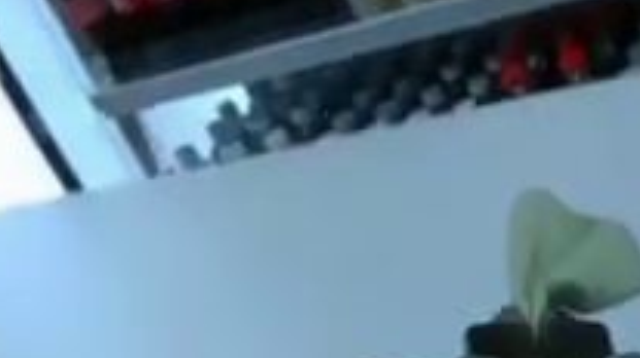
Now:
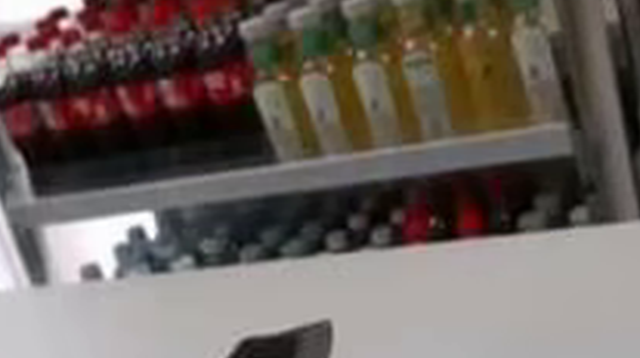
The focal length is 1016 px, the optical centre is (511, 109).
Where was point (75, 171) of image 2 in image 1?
[151, 53]
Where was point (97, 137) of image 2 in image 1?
[166, 14]
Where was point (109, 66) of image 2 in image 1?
out of view
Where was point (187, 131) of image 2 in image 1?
out of view
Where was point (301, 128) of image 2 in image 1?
out of view
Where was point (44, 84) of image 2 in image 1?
out of view
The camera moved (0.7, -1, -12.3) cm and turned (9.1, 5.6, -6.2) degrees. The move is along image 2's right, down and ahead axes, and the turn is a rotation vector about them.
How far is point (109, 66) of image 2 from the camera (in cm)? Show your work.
Match in image 1: out of view, so can't triangulate
Estimated depth ≈ 131.8 cm
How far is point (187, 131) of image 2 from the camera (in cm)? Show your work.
Match in image 1: out of view, so can't triangulate
Estimated depth ≈ 133.5 cm
